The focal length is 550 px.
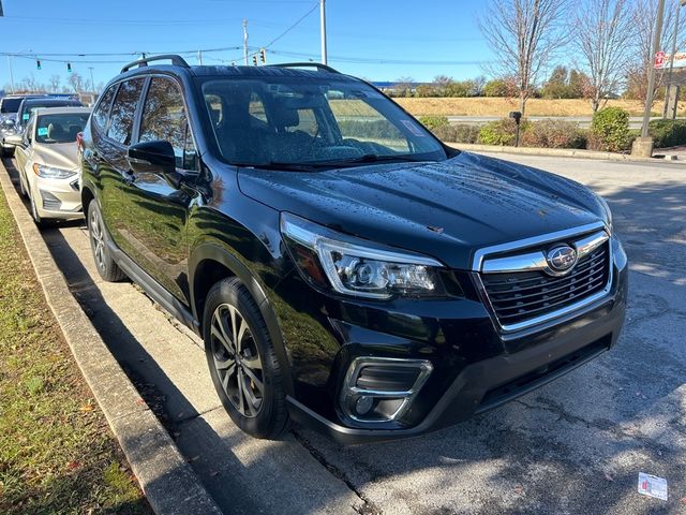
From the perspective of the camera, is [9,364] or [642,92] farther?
[642,92]

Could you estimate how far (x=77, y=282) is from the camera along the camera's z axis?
5590 mm

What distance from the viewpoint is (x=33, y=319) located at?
4.33m

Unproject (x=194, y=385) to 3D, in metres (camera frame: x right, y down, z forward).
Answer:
(-0.95, 0.82, 3.52)

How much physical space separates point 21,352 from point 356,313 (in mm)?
2843

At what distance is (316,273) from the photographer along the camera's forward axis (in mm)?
2189

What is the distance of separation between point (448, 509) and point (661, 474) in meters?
1.03

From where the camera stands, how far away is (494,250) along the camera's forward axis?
86.4 inches

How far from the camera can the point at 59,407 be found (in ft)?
10.2

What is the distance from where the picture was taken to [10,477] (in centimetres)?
255

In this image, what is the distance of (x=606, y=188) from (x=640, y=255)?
15.6ft

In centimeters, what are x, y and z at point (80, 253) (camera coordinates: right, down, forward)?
(-316, -5, 666)

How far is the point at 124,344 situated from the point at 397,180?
8.43 feet

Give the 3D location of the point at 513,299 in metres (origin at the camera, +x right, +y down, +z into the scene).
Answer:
(0.70, 0.17, 2.26)

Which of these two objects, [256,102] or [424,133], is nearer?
[256,102]

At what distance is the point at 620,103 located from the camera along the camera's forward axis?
1815 inches

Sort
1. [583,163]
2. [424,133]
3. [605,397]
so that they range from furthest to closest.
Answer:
1. [583,163]
2. [424,133]
3. [605,397]

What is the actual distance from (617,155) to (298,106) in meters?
15.4

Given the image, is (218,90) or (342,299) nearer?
(342,299)

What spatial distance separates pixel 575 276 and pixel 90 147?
14.5ft

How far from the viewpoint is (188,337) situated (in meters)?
4.25

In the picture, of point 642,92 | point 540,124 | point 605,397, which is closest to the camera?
point 605,397

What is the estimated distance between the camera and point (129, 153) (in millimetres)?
3162
